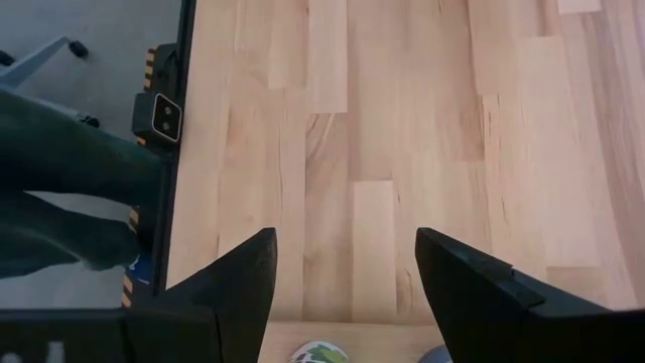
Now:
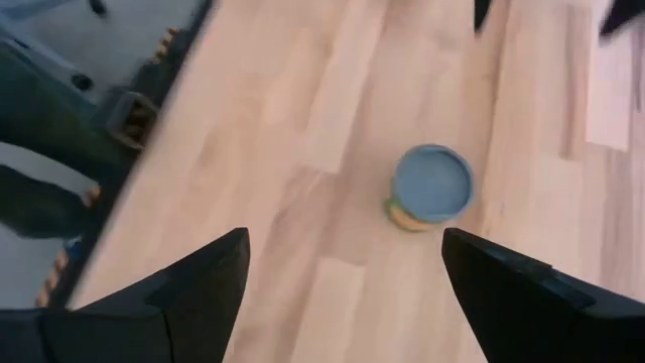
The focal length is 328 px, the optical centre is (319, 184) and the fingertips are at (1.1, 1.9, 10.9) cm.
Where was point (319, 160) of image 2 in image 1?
[328, 105]
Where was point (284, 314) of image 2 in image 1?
[336, 237]
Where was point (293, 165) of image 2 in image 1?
[307, 117]
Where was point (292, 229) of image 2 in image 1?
[322, 169]
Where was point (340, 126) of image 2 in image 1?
[337, 70]
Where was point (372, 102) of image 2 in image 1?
[359, 40]
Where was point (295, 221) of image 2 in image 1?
[322, 162]
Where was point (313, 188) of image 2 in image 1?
[330, 129]
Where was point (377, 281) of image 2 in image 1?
[406, 188]
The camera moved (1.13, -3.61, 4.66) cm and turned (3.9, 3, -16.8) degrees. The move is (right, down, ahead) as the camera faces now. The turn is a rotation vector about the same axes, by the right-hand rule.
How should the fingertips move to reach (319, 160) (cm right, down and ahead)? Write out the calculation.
Match in image 1: (328, 105)
Lens distortion: small
Corrected for the turn = (328, 105) rotated by (-3.9, -3, 16.8) degrees = (330, 131)
Parallax in y = 131 - 160 = -29 px
Pixels from centre = 131 - 184 = -53 px
Depth = (focal length * move down - pixels from centre * move ahead) / parallax = (328 * (-3.61) - (-53) * 4.66) / (-29) = (-1184.08 - (-246.98)) / (-29) = -937.1 / (-29) = 32.3 cm
Right of the camera = (x - centre x) * depth / focal length = (319 - 319) * 32.3 / 328 = 0.0 cm
Down from the camera = (y - centre y) * depth / focal length = (160 - 184) * 32.3 / 328 = -2.4 cm
From the fingertips = (right, down, depth) - fingertips = (0.0, -2.4, 32.3) - (1.1, 1.9, 10.9) = (-1.1, -4.3, 21.4) cm
Between the fingers? no
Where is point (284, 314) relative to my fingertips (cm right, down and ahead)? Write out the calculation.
Match in image 1: (336, 237)
Lens distortion: small
Corrected for the turn = (336, 237) rotated by (-3.9, -3, 16.8) degrees = (300, 260)
Parallax in y = 260 - 314 = -54 px
Pixels from centre = 260 - 184 = 76 px
Depth = (focal length * move down - pixels from centre * move ahead) / parallax = (328 * (-3.61) - 76 * 4.66) / (-54) = (-1184.08 - 354.16) / (-54) = -1538.24 / (-54) = 28.5 cm
Right of the camera = (x - centre x) * depth / focal length = (284 - 319) * 28.5 / 328 = -3.0 cm
Down from the camera = (y - centre y) * depth / focal length = (314 - 184) * 28.5 / 328 = 11.3 cm
From the fingertips = (right, down, depth) - fingertips = (-3.0, 11.3, 28.5) - (1.1, 1.9, 10.9) = (-4.1, 9.4, 17.6) cm
Between the fingers? no
